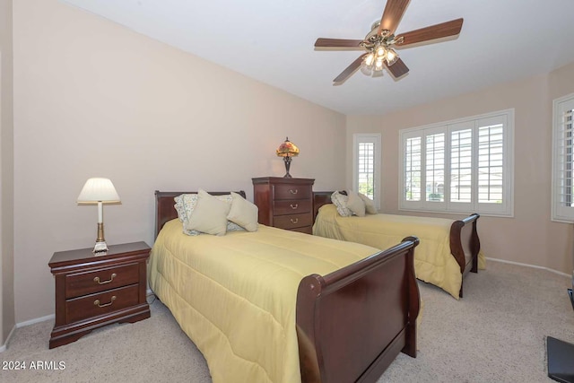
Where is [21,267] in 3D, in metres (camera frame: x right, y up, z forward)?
(-2.13, -0.61, 1.96)

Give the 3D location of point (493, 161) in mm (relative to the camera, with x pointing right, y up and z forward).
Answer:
(3200, 472, 3777)

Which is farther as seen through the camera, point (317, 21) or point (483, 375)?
point (317, 21)

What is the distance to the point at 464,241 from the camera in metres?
2.80

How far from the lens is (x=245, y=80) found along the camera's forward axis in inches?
133

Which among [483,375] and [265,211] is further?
[265,211]

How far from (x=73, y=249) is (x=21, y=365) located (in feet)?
2.83

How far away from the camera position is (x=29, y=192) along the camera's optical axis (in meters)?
1.98

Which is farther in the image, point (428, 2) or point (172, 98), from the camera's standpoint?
point (172, 98)

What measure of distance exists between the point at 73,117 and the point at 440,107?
5.17 m

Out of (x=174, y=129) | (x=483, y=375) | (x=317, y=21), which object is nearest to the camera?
(x=483, y=375)

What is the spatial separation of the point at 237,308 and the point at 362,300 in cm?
64

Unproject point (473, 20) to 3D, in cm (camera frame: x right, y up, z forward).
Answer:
(174, 160, 228)

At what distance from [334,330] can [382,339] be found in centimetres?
55

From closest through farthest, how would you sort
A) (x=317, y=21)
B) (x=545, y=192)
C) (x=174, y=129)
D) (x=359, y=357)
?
1. (x=359, y=357)
2. (x=317, y=21)
3. (x=174, y=129)
4. (x=545, y=192)

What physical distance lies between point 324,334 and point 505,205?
4170mm

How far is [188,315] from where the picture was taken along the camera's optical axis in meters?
1.72

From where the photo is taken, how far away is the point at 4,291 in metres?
1.72

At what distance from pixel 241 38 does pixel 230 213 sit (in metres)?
1.83

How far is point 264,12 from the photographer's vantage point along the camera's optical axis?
2.19 metres

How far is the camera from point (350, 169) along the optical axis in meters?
5.12

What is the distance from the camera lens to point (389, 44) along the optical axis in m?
2.03

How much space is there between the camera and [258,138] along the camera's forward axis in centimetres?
354
